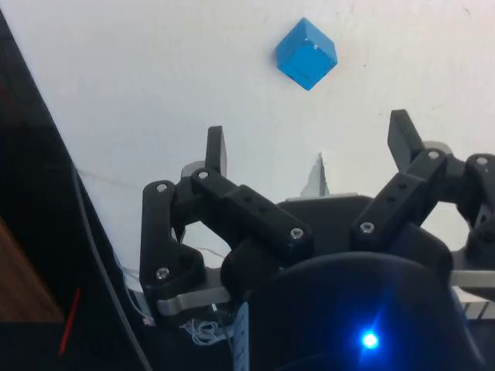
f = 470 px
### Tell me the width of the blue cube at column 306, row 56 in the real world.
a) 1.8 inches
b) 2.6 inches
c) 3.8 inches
b) 2.6 inches

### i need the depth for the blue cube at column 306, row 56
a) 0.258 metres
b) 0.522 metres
b) 0.522 metres

